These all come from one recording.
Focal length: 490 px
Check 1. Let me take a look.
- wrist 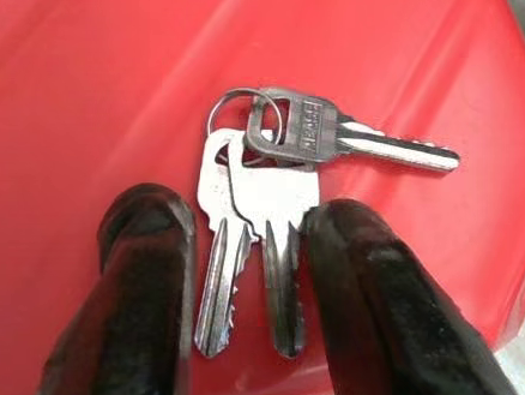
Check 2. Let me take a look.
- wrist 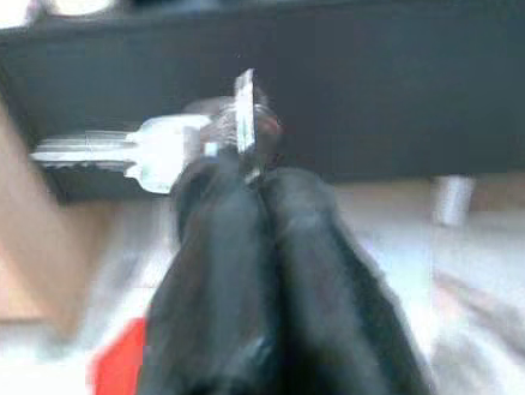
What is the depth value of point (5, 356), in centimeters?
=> ~96.4 centimeters
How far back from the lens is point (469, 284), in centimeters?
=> ~98.8 centimeters
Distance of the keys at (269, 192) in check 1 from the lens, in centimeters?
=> ~10.6 centimeters
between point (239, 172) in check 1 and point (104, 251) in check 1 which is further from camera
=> point (239, 172) in check 1
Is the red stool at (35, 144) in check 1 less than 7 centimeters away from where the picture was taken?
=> no
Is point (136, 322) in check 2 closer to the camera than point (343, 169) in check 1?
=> no
